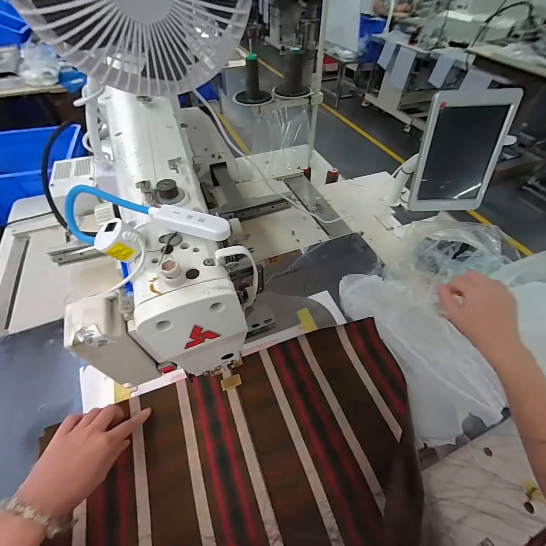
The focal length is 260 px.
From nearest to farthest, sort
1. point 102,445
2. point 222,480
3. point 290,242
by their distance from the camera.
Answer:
point 102,445 < point 222,480 < point 290,242

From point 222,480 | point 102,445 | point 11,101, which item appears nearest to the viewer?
point 102,445

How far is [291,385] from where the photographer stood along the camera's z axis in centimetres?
43.3

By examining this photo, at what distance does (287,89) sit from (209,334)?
2.855ft

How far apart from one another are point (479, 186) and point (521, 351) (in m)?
0.35

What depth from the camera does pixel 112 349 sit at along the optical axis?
0.24 m

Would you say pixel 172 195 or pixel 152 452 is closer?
pixel 172 195

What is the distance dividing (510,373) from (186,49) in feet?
1.72

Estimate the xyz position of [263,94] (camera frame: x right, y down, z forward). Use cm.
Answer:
(-3.0, -54.4, 79.1)

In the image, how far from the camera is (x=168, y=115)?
0.49m

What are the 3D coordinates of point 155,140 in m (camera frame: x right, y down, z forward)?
(-0.192, -0.216, 0.423)

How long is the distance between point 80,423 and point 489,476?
0.59 m

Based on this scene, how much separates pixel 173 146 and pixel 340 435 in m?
0.52

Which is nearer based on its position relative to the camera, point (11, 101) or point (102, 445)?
point (102, 445)

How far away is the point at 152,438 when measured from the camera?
383 millimetres

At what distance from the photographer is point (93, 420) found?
0.34m

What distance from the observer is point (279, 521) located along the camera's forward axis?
327mm

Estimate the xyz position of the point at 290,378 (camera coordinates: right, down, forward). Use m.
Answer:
(0.029, 0.179, 0.441)

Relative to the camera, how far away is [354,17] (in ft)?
2.33

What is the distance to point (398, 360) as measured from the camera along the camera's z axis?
0.44 metres

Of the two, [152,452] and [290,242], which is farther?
[290,242]

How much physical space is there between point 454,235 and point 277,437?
0.49 meters

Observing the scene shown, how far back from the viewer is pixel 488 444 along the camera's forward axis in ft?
1.33
